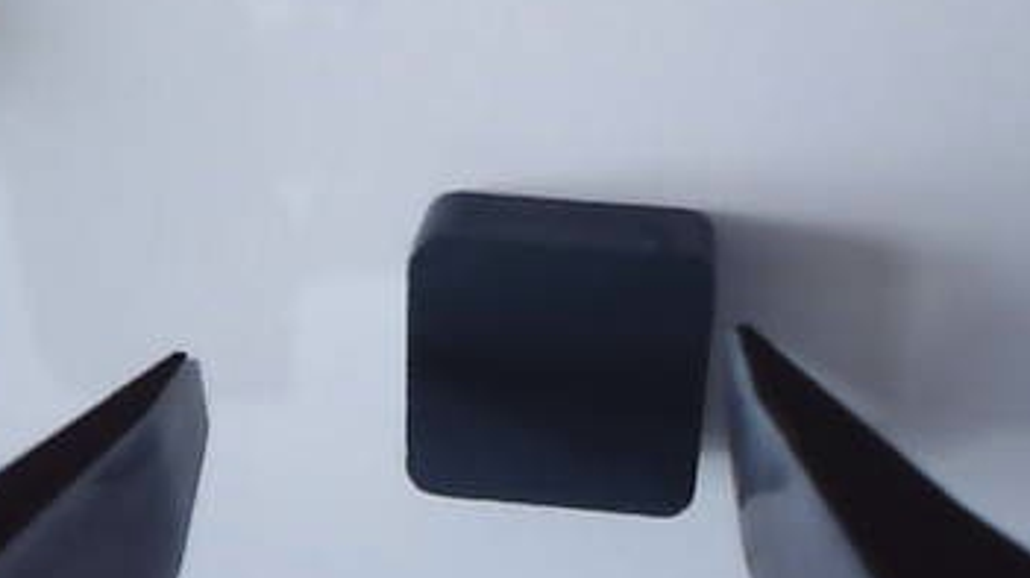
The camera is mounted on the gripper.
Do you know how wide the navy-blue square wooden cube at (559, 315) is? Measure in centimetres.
3.1 centimetres.
